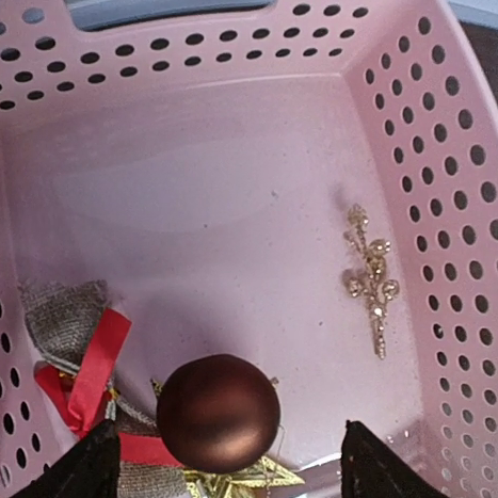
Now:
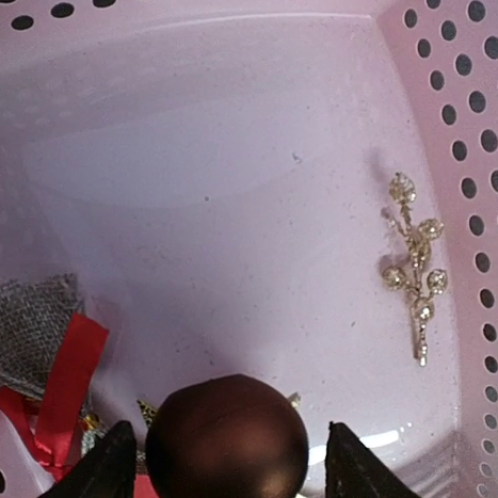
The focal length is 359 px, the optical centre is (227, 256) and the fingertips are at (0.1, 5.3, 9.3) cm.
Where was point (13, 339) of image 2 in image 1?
[57, 328]
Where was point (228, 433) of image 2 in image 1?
[216, 392]
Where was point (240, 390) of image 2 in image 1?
[227, 363]
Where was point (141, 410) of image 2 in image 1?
[153, 386]
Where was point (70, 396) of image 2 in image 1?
[99, 371]
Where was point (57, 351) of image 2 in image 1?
[90, 337]
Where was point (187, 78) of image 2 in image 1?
[191, 127]
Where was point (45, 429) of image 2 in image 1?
[78, 397]
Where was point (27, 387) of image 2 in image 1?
[66, 365]
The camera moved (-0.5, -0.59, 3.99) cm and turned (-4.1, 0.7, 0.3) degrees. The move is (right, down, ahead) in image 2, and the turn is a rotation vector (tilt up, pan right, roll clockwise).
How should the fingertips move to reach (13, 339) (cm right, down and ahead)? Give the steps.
In image 1: (57, 328)
Lens distortion: too large to triangulate
Depth by eye ≈ 9.8 cm
Right of the camera ≈ -6.8 cm
Down from the camera ≈ 2.6 cm
Offset = (right, down, depth) - fingertips = (-6.8, 2.6, 9.8) - (0.1, 5.3, 9.3) = (-6.9, -2.7, 0.5) cm
Between the fingers? no
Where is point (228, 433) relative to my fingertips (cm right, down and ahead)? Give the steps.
In image 1: (216, 392)
Lens distortion: too large to triangulate
Depth by eye ≈ 8.3 cm
Right of the camera ≈ 0.0 cm
Down from the camera ≈ 4.5 cm
Offset = (right, down, depth) - fingertips = (0.0, 4.5, 8.3) - (0.1, 5.3, 9.3) = (-0.1, -0.8, -1.0) cm
Between the fingers? maybe
